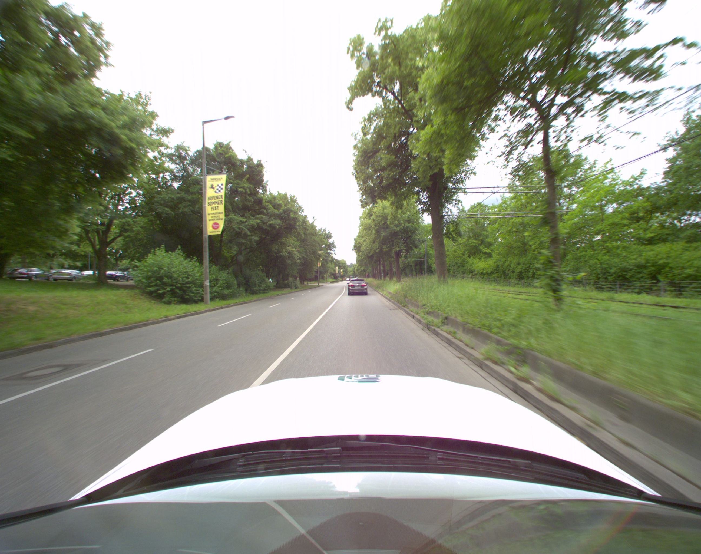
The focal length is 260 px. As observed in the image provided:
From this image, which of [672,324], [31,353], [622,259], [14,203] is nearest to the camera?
[672,324]

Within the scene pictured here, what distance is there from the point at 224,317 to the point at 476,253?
44629 mm

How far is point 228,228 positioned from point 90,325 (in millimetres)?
13477

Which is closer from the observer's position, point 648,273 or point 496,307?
point 496,307

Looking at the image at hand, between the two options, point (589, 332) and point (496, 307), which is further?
point (496, 307)

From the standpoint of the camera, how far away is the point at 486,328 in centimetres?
539

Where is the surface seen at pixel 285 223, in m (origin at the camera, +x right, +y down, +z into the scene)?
(-6.18, -4.54, 23.38)

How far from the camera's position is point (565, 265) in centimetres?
2398

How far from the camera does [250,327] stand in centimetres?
843

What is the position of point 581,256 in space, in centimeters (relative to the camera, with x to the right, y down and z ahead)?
(2036, -173, 2360)

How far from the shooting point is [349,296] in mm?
22955

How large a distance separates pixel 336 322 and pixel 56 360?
6.65 meters

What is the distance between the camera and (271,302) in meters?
19.0

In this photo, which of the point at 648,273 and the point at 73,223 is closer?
the point at 73,223

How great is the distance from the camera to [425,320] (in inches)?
313

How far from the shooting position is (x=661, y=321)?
347cm

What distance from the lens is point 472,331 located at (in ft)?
19.0

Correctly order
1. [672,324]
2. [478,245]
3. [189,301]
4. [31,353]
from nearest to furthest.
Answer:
[672,324] < [31,353] < [189,301] < [478,245]

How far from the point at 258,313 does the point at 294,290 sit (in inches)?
895

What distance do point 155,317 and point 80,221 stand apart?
405cm

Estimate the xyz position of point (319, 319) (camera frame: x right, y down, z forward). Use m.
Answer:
(-1.34, 1.63, 9.74)

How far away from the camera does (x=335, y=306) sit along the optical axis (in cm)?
1440

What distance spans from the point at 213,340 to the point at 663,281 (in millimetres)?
22764
